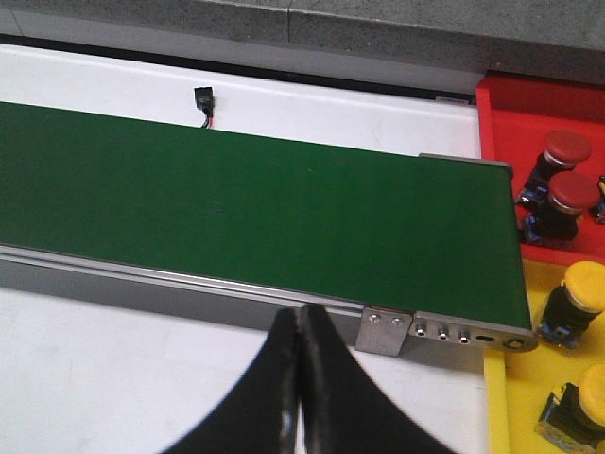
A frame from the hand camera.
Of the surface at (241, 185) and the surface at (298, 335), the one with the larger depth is the surface at (241, 185).
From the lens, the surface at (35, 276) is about 362 millimeters away.
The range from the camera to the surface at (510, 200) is 373 millimeters.
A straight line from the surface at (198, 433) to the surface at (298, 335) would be 35 millimeters long.
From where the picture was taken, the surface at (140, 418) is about 332 millimeters away.
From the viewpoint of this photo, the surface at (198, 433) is 65 millimeters away.
